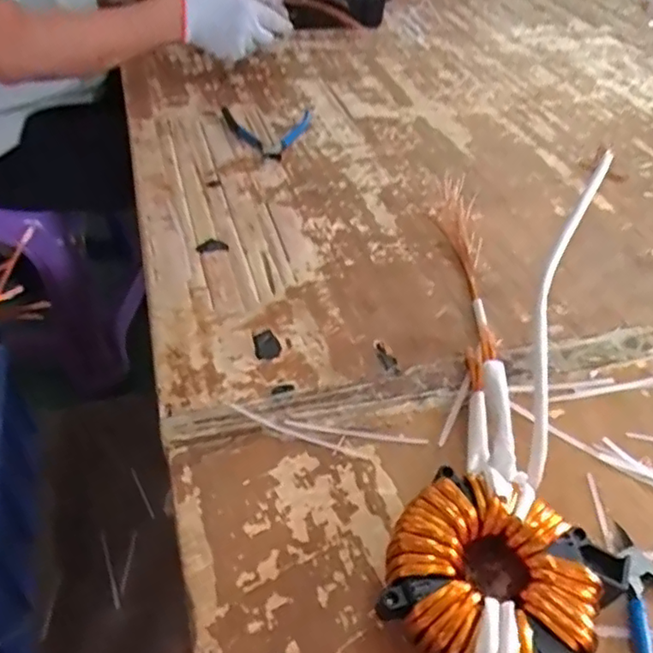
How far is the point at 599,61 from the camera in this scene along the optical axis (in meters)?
1.13

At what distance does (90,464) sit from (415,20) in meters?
1.07

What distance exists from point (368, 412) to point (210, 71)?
29.36 inches

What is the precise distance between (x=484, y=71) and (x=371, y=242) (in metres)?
0.57

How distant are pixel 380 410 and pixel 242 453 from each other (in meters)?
0.12

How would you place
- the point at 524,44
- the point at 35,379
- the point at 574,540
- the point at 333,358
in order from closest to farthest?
the point at 574,540
the point at 333,358
the point at 524,44
the point at 35,379

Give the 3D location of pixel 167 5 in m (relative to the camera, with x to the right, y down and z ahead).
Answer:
(-0.228, -0.459, 0.880)

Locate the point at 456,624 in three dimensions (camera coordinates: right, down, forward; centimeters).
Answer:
(7.0, 16.0, 33.0)

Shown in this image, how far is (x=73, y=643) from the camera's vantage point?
2.961ft

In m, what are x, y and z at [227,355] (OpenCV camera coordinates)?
(-0.085, 0.025, 0.530)

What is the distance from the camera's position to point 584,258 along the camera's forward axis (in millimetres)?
664

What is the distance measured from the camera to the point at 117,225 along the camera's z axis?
51.21 inches

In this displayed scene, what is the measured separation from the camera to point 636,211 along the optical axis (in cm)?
73.9

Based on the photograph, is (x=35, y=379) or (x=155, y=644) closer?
(x=155, y=644)

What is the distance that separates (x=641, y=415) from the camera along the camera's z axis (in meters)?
0.51

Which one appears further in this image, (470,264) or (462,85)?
(462,85)

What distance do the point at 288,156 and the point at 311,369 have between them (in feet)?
1.26

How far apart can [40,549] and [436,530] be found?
0.81 m

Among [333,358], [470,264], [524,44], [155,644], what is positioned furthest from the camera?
[524,44]

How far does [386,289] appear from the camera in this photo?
23.91 inches

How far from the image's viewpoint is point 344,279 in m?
0.62

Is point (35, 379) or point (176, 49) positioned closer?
point (176, 49)

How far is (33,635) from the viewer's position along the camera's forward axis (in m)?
0.89
